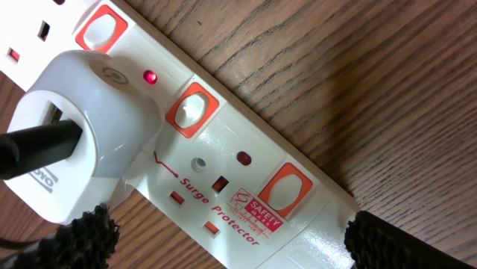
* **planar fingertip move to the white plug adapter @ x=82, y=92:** Left: 5.0 cm, up: 5.1 cm.
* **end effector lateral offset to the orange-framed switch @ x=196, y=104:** Left: 1.8 cm.
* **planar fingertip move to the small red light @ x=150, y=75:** Left: 3.8 cm, up: 5.0 cm.
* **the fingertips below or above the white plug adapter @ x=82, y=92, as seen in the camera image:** Below.
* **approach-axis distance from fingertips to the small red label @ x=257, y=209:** 1.3 cm.
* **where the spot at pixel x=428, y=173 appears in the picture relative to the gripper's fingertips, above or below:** Above.
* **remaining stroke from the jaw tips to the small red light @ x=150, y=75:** 3.6 cm.
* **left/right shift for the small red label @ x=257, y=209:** Right: 1.0 cm.
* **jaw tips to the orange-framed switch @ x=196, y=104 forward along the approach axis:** 3.1 cm.
